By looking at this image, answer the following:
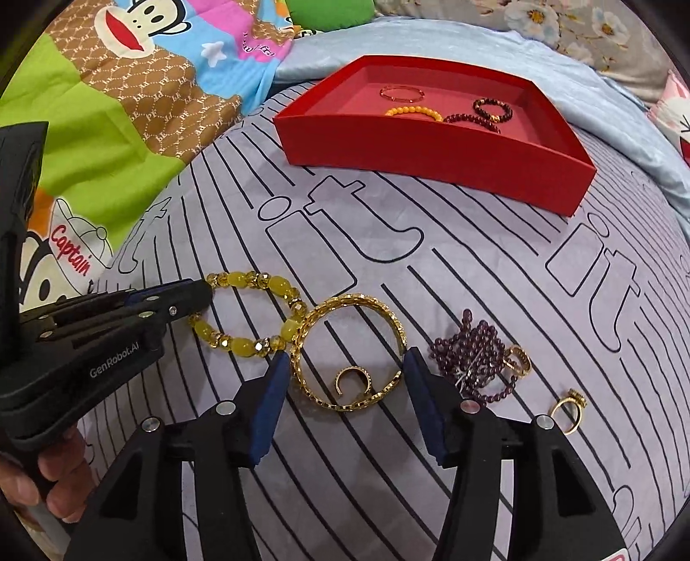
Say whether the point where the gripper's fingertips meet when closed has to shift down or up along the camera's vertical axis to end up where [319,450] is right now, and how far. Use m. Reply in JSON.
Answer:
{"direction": "down", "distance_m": 0.038}

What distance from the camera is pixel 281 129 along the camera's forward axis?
0.583 ft

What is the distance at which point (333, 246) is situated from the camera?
16.3 centimetres

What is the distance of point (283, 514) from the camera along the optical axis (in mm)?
93

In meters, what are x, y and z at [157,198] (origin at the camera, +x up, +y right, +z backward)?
(0.105, -0.216, -0.237)

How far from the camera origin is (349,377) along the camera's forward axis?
0.125 meters

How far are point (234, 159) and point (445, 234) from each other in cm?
22.3

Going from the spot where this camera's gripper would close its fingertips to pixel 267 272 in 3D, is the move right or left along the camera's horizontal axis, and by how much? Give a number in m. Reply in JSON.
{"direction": "left", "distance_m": 0.050}

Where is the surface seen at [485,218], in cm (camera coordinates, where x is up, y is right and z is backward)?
(4.8, 9.3, -15.7)

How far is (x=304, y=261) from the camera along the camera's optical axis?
0.161 metres

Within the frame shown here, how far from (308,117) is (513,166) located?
5.73 inches

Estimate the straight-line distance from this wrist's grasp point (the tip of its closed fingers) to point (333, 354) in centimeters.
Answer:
0.9

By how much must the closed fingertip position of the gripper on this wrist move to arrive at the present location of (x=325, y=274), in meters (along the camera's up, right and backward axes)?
(0.046, -0.013, -0.025)

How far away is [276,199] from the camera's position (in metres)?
0.194

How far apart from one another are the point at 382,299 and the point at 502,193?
0.401ft

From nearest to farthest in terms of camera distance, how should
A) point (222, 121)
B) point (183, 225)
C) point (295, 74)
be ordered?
point (183, 225) → point (222, 121) → point (295, 74)

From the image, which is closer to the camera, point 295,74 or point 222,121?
point 222,121

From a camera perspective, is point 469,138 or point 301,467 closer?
point 301,467

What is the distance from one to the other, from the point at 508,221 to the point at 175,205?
29.3 cm

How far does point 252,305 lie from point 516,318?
0.151m

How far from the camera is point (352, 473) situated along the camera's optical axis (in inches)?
3.99

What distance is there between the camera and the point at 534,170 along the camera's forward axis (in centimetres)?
13.0

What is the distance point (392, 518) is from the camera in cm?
8.7

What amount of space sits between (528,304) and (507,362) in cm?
4.0

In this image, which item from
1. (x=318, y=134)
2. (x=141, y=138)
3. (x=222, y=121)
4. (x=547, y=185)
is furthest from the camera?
(x=222, y=121)

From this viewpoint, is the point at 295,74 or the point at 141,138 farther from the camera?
the point at 295,74

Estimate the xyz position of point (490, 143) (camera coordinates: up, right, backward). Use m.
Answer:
(0.092, 0.090, -0.131)
